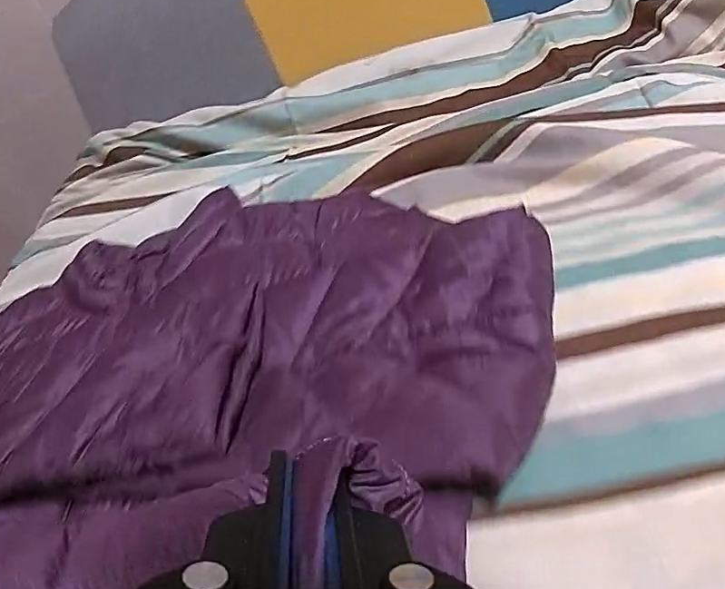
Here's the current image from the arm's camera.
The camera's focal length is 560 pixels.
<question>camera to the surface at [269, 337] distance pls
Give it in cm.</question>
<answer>roughly 32.7 centimetres</answer>
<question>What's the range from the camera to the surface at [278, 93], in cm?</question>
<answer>roughly 92.5 centimetres</answer>
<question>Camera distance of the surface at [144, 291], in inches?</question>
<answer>roughly 16.7 inches</answer>
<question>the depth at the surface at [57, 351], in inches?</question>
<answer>roughly 15.3 inches</answer>
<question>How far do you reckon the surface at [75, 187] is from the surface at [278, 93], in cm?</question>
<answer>roughly 38.8 centimetres</answer>
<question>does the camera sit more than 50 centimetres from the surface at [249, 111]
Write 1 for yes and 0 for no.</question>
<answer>1</answer>
